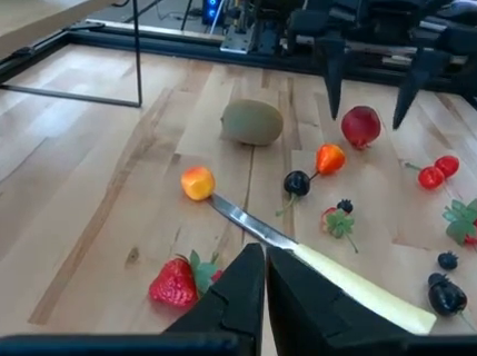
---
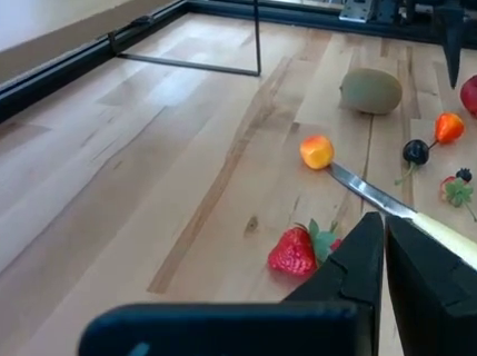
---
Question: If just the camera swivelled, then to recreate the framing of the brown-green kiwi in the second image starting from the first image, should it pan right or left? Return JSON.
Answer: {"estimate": "left"}

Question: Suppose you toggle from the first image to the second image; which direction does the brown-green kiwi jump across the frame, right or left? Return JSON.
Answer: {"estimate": "right"}

